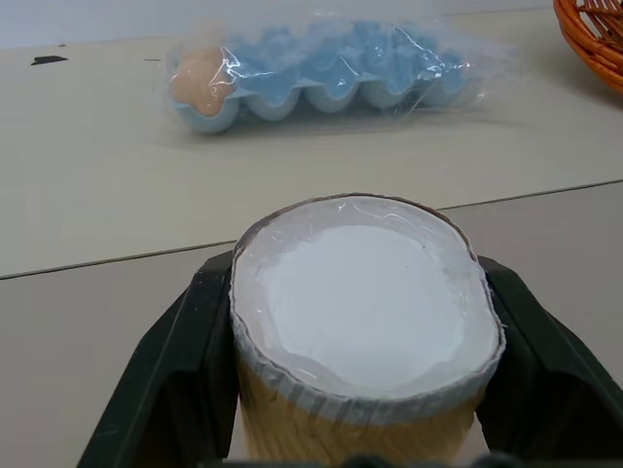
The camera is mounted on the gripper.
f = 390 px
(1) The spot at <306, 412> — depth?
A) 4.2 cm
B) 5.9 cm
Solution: B)
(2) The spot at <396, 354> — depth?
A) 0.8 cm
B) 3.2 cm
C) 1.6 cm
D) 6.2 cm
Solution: D)
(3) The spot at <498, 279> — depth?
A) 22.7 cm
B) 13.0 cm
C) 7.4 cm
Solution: C)
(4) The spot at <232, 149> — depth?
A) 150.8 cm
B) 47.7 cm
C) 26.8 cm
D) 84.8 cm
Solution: C)
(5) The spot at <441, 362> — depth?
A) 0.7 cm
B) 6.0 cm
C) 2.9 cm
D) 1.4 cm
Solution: B)
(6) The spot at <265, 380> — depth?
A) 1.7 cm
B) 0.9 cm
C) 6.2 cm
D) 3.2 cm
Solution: C)
